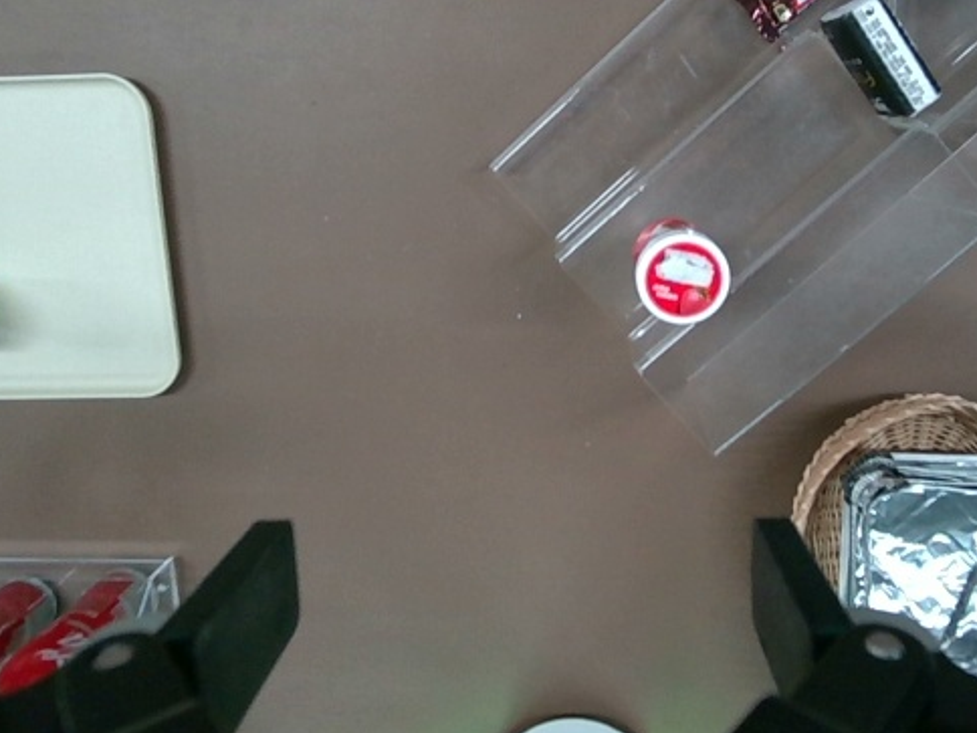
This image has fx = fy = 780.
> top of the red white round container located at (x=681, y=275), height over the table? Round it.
Around 7 in.
